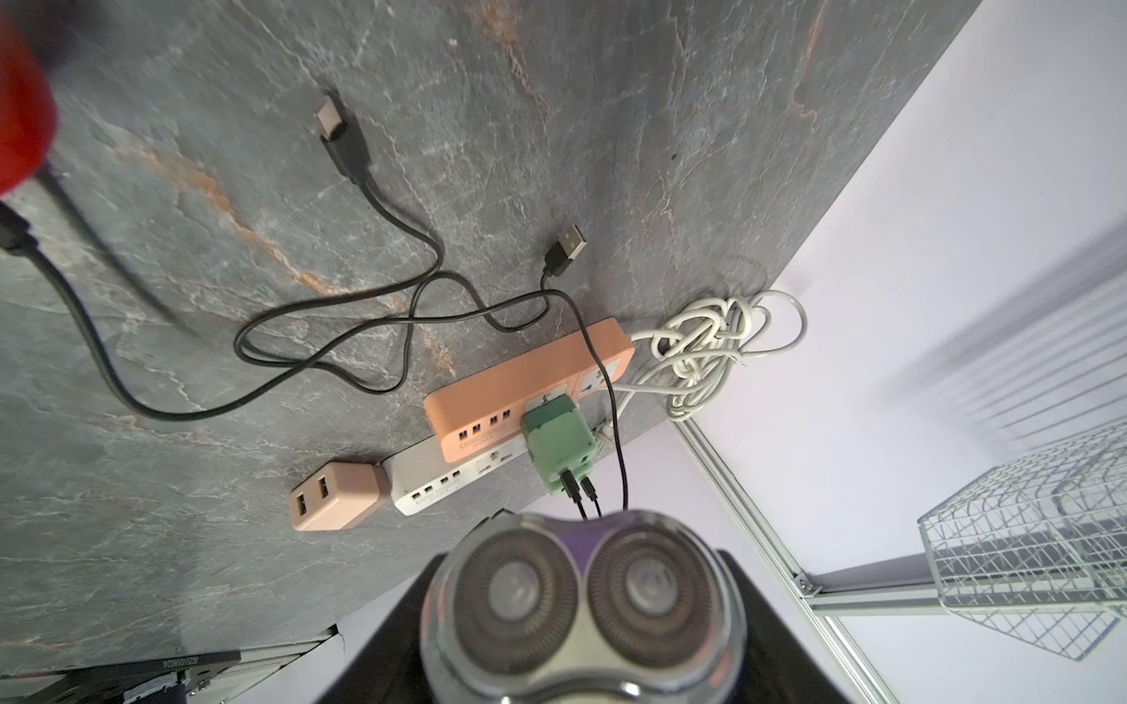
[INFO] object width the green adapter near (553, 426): 4.6 centimeters.
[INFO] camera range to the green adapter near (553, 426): 28.8 centimeters.
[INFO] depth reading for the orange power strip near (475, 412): 26.1 centimeters.
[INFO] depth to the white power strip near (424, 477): 29.5 centimeters.
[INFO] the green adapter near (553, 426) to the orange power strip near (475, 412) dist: 5.9 centimeters.
